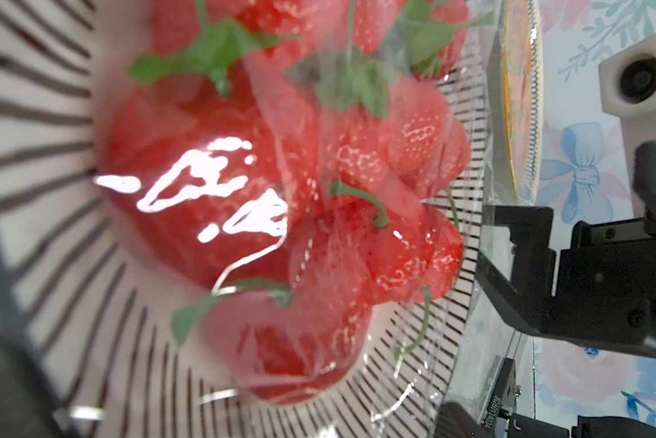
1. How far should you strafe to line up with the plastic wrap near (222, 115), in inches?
0.6 left
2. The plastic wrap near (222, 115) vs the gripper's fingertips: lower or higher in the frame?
higher
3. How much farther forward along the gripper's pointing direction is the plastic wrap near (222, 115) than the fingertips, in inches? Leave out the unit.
0.3
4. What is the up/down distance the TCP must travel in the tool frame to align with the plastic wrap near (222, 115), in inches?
2.7 up
